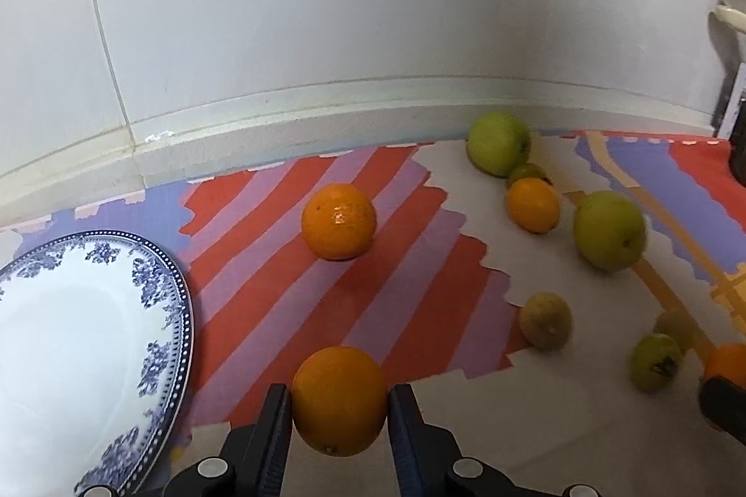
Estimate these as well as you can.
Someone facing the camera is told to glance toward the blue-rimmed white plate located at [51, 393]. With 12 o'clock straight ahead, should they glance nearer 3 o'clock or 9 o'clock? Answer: 3 o'clock
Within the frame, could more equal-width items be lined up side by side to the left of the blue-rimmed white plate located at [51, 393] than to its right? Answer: no
